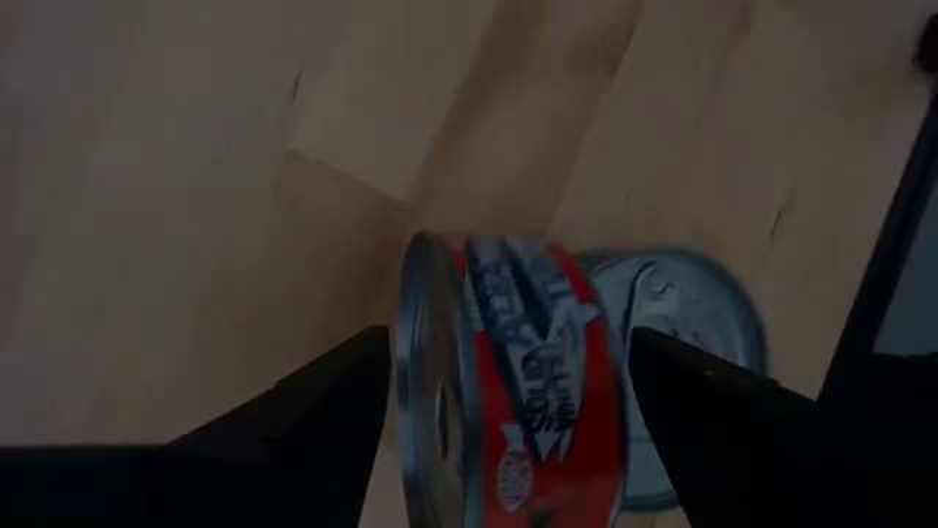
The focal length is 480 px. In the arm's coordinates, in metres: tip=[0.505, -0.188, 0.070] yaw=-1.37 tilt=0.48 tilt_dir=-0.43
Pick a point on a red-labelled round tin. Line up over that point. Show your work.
Red-labelled round tin: at (512, 389)
Where the gripper would land: (516, 351)
Offset right in the picture ≈ -0.009 m
Offset up in the picture ≈ -0.003 m
Picture right, in the arm's axes = (cos(yaw), sin(yaw)) = (cos(-1.37), sin(-1.37)) = (0.199, -0.980)
Picture up, in the arm's axes = (-sin(yaw), cos(yaw)) = (0.980, 0.199)
Move = offset right × picture right + offset up × picture up = -0.009 × (0.199, -0.980) + (-0.003) × (0.980, 0.199) = (-0.005, 0.008) m
New position = tip + move = (0.505, -0.188) + (-0.005, 0.008) = (0.500, -0.180) m
Length of the move = √((-0.005)² + 0.008²) = 0.009 m
Lined up already (within 0.02 m)? 0.009 < 0.02, so yes
